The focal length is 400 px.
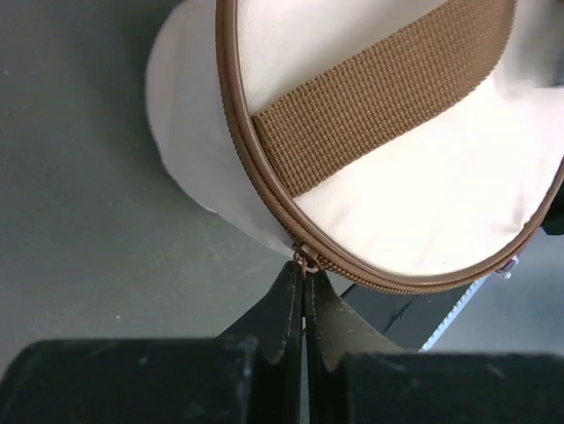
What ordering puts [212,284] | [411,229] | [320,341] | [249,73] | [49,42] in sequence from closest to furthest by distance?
[320,341] < [249,73] < [411,229] < [49,42] < [212,284]

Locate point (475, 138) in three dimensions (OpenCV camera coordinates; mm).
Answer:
(73, -28, 147)

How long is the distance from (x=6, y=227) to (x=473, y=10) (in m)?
0.246

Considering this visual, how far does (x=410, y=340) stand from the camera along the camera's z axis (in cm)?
41.1

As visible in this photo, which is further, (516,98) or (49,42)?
(49,42)

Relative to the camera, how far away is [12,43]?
227mm

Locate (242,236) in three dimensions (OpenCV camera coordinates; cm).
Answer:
(-3.0, 1.9, 30.8)

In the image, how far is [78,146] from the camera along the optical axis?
24.5cm

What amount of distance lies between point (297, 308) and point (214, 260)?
0.663ft

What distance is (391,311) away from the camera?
0.397m

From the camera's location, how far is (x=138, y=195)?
26.5 cm

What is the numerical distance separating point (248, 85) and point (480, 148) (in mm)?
92

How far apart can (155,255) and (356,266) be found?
17.7 centimetres

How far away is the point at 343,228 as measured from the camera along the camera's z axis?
130 mm

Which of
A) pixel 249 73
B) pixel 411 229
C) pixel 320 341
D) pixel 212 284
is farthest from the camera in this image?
pixel 212 284

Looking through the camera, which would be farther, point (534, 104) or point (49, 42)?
point (49, 42)

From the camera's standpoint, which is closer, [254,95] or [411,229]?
[254,95]

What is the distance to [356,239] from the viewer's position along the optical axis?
0.132 m

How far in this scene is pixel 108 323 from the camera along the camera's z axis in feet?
0.835

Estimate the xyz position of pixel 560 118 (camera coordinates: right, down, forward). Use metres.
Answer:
(0.117, -0.039, 0.162)

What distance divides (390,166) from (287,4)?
0.059m

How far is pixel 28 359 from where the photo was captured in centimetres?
3.5

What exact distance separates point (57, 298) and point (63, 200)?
5.7cm
